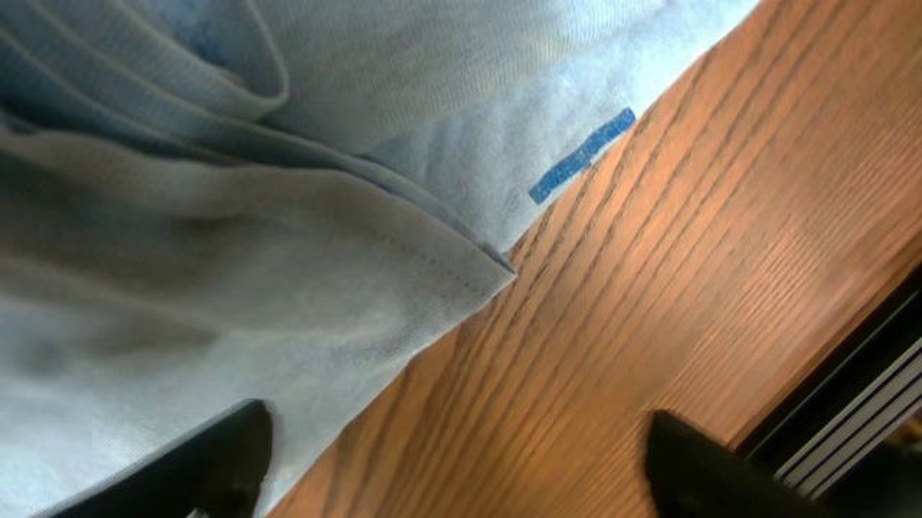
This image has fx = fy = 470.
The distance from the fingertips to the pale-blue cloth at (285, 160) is 6.4 centimetres.
